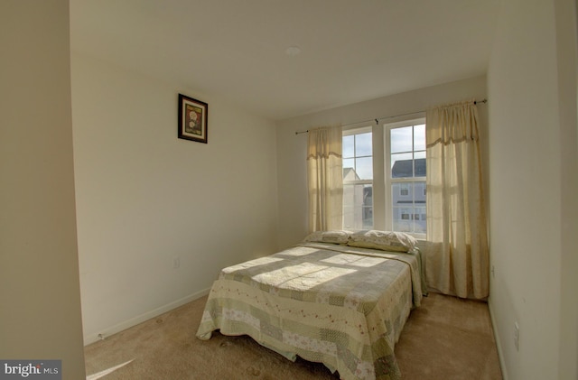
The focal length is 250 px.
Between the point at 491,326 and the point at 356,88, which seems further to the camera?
the point at 356,88

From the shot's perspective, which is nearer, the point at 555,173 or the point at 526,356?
the point at 555,173

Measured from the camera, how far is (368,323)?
1.52 metres

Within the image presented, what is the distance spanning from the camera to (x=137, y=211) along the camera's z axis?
8.20 feet

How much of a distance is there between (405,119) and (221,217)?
265 cm

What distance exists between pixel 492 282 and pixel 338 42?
2.57 m

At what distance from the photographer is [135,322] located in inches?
95.7

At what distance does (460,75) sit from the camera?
2713 mm

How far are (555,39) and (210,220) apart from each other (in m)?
3.15

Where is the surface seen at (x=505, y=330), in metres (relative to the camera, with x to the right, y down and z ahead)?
(1.38, 0.90, 1.62)

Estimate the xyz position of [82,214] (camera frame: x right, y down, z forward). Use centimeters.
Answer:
(-174, 21, 213)

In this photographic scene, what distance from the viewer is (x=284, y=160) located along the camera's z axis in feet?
13.8

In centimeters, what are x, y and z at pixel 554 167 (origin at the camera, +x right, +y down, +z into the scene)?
(77, -7, 74)

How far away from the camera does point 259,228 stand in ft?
12.9

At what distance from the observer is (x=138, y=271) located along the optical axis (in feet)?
8.20

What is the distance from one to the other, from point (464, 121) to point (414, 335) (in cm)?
223

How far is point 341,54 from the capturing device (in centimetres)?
225

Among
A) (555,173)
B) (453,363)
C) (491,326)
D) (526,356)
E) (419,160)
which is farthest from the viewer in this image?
(419,160)

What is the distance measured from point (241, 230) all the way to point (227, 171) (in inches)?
34.0

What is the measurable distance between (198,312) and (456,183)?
3104 millimetres

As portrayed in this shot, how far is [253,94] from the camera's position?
124 inches

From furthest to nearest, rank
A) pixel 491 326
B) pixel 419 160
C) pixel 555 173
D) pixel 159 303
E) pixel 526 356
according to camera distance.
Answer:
pixel 419 160 → pixel 159 303 → pixel 491 326 → pixel 526 356 → pixel 555 173

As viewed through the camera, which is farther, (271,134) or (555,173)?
(271,134)
